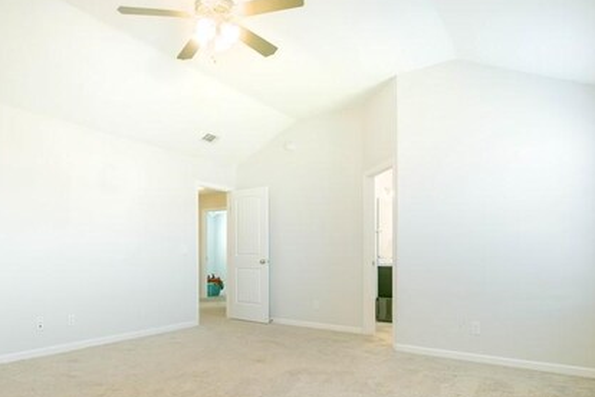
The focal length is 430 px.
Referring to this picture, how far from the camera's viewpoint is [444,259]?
4.66 meters

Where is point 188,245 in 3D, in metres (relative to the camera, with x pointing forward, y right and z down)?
(6.23, -1.61, 0.70)

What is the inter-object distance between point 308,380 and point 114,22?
11.6ft

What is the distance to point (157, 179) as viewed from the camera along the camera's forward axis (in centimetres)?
587

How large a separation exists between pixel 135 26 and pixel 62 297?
2.95m

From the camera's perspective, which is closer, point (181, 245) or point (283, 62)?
point (283, 62)

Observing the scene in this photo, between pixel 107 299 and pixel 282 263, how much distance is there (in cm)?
261

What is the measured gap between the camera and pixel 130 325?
5249mm

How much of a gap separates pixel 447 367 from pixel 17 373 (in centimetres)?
403

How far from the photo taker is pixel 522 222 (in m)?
4.33

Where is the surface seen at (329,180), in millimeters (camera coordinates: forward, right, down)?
(6272, 437, -235)

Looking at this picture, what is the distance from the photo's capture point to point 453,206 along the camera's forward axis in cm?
467

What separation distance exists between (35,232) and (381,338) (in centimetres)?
422

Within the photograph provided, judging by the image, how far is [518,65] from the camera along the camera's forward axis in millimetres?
4303

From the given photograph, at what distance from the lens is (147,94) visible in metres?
4.86

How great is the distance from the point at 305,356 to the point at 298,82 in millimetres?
3105

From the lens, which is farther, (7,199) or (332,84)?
(332,84)

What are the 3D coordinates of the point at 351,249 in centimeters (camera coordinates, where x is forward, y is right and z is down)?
(594, 72, 71)

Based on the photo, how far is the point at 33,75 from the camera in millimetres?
4045

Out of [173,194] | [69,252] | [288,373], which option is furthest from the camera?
[173,194]

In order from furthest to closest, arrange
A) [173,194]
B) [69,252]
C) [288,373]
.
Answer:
[173,194]
[69,252]
[288,373]

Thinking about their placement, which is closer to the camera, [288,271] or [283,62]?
[283,62]

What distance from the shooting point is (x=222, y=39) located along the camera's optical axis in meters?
3.30
